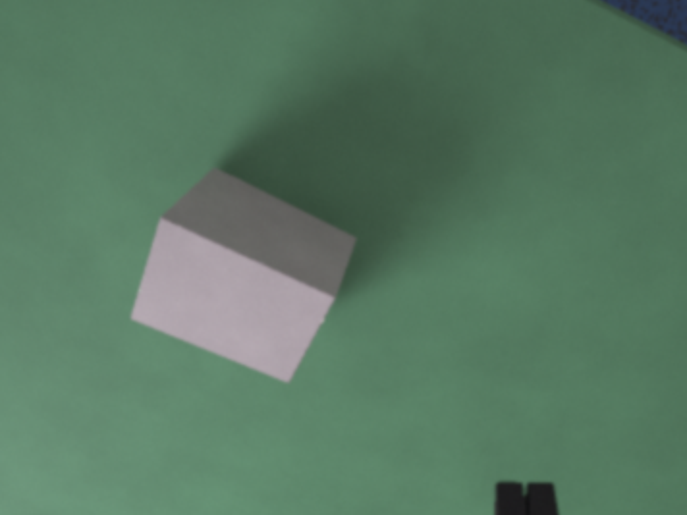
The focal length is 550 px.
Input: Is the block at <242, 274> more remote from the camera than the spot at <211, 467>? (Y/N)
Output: N
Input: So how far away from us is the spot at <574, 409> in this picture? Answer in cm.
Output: 28.9 cm
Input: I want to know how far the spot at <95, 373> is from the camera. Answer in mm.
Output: 336 mm
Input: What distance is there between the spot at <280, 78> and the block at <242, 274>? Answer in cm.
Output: 8.0 cm
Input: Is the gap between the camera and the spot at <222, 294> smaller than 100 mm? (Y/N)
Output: N
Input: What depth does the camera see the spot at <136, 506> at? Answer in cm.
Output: 39.8 cm
